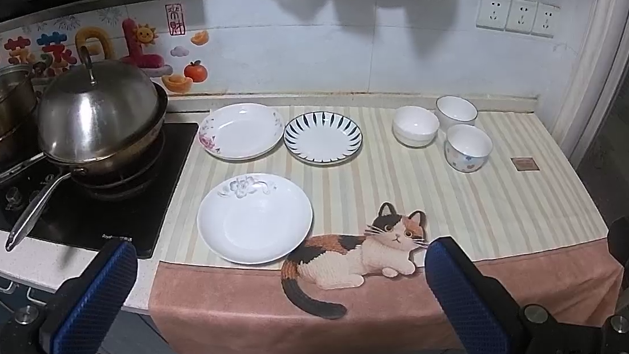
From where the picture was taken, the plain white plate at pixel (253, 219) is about 66.5 centimetres away.
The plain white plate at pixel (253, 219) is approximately 21.7 centimetres in width.
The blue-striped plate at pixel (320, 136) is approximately 18.5 centimetres in width.
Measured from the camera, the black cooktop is 65.5 centimetres away.
